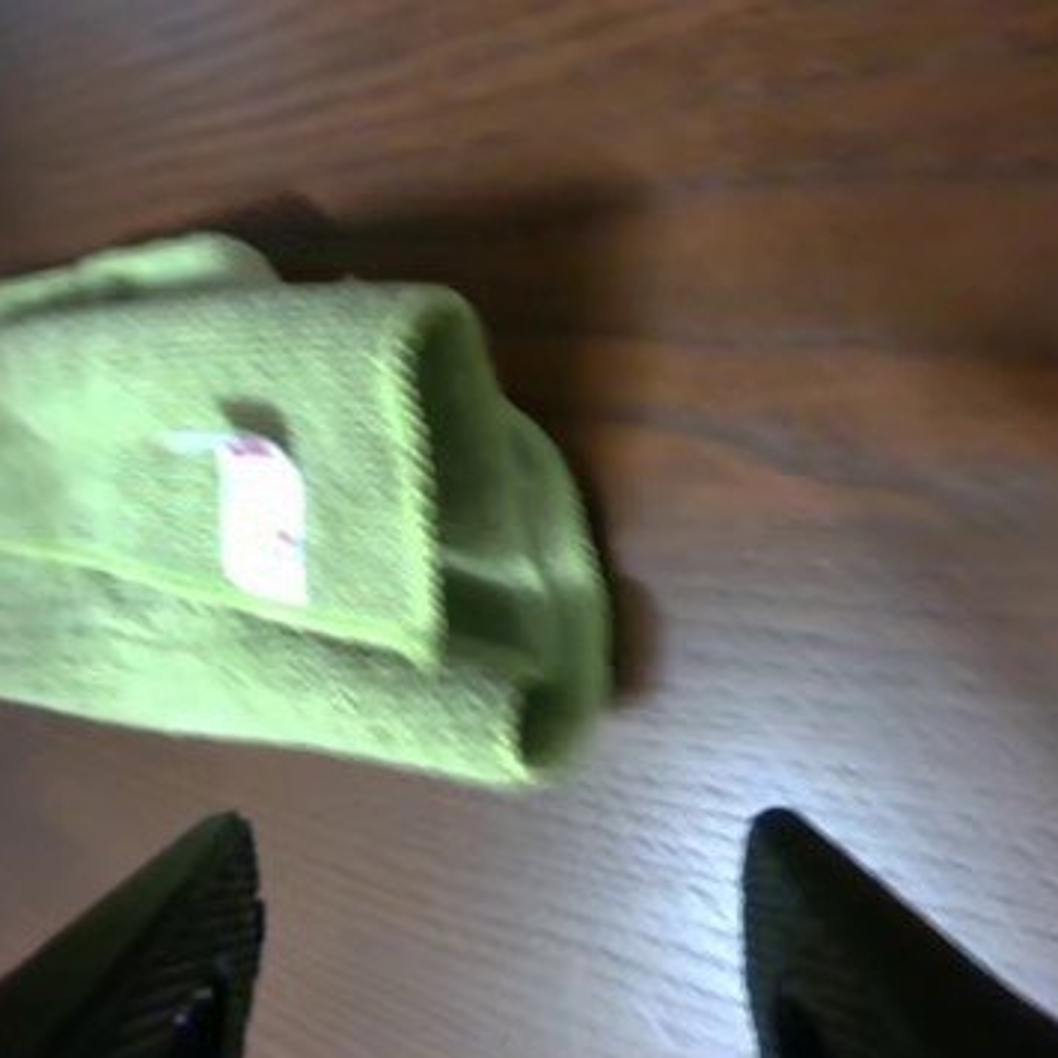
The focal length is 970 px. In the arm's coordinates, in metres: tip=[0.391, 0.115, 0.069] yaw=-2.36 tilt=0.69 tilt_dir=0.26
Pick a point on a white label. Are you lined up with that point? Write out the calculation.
White label: pixel (263, 485)
Going straight down, the gripper lands at: (771, 700)
Error right in the picture ≈ -0.081 m
Error up in the picture ≈ 0.034 m
Picture right, in the arm's axes = (cos(yaw), sin(yaw)) = (cos(-2.36), sin(-2.36)) = (-0.710, -0.704)
Picture up, in the arm's axes = (-sin(yaw), cos(yaw)) = (0.704, -0.710)
Move = error right * picture right + error up * picture up = -0.081 * (-0.710, -0.704) + 0.034 * (0.704, -0.710) = (0.081, 0.033) m
Target = tip + move = (0.391, 0.115) + (0.081, 0.033) = (0.472, 0.148) m
Distance to move = sqrt(0.081^2 + 0.033^2) = 0.087 m
Lined up (within 0.02 m)? 0.087 >= 0.02, so no
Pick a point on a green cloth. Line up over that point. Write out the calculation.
Green cloth: pixel (37, 592)
Going straight down, the gripper lands at: (771, 700)
Error right in the picture ≈ -0.194 m
Error up in the picture ≈ -0.001 m
Picture right, in the arm's axes = (cos(yaw), sin(yaw)) = (cos(-2.36), sin(-2.36)) = (-0.710, -0.704)
Picture up, in the arm's axes = (-sin(yaw), cos(yaw)) = (0.704, -0.710)
Move = error right * picture right + error up * picture up = -0.194 * (-0.710, -0.704) + (-0.001) * (0.704, -0.710) = (0.137, 0.137) m
Target = tip + move = (0.391, 0.115) + (0.137, 0.137) = (0.528, 0.252) m
Distance to move = sqrt(0.137^2 + 0.137^2) = 0.194 m
Lined up to begin with (within 0.02 m)? 0.194 >= 0.02, so no
